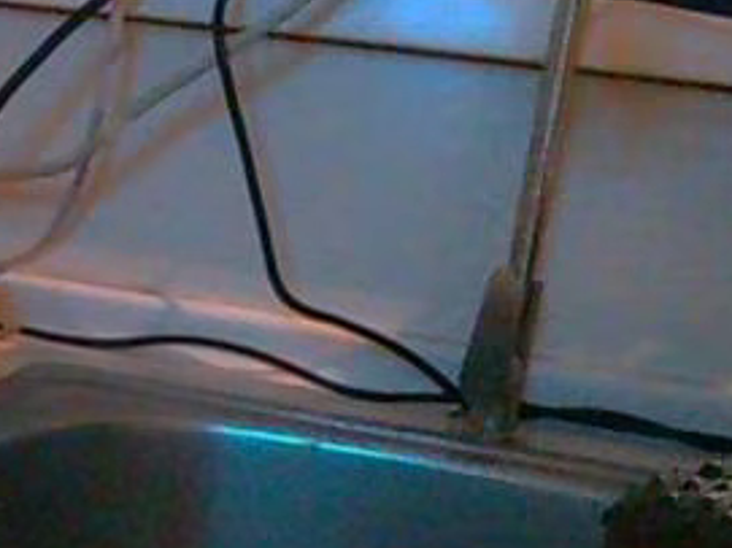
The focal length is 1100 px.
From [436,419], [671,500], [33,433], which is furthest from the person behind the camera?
[436,419]

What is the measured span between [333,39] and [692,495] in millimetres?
535

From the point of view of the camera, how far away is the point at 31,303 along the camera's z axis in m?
0.65

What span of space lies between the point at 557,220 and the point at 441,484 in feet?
0.54

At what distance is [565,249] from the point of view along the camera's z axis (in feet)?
2.05

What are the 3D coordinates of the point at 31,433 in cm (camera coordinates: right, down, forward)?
(-16.2, 7.6, 50.4)

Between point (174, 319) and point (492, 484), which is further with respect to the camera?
point (174, 319)

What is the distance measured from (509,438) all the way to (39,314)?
0.945ft

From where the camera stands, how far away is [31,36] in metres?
0.62

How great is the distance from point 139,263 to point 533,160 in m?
0.24

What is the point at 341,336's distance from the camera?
63.0 cm

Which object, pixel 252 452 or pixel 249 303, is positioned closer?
pixel 252 452

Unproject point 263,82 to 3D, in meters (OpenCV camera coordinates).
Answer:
(-0.059, -0.105, 0.612)

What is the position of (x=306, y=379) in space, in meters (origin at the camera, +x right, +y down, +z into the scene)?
(-0.036, 0.061, 0.627)

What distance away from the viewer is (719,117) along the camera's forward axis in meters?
0.60

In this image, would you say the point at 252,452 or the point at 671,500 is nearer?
the point at 671,500

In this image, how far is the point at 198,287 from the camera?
2.118ft

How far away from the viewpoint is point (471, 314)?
625mm

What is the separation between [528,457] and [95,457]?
0.22 m

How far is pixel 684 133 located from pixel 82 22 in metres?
0.32

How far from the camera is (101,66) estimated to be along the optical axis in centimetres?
61.6

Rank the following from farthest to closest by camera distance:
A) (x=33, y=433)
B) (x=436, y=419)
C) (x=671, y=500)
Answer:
(x=436, y=419) → (x=33, y=433) → (x=671, y=500)

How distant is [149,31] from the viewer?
2.007ft
